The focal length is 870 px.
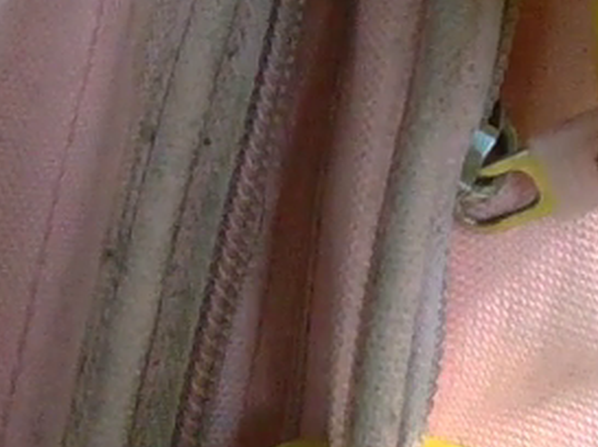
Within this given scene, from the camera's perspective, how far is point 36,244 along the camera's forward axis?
0.106 m

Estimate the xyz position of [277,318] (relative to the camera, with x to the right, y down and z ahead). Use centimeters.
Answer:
(-0.2, 1.0, 9.2)

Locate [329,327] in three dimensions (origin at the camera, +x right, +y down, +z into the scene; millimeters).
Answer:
(3, 10, 86)

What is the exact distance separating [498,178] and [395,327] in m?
0.021

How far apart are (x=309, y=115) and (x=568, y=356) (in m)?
0.040

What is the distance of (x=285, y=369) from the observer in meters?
0.091

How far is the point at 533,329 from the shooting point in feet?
0.316

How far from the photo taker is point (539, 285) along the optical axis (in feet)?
0.314

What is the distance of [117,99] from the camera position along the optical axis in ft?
0.322

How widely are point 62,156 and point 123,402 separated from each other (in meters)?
0.033

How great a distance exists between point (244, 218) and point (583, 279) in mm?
39

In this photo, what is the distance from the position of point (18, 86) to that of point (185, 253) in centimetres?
3.7

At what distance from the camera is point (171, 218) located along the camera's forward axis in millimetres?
88

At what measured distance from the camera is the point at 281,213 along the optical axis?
9.2 cm

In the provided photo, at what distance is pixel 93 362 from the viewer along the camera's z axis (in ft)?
0.295

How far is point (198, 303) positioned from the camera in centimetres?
8.9

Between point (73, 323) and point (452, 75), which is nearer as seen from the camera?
point (452, 75)

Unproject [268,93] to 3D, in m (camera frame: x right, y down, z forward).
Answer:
(-0.003, -0.014, 0.090)
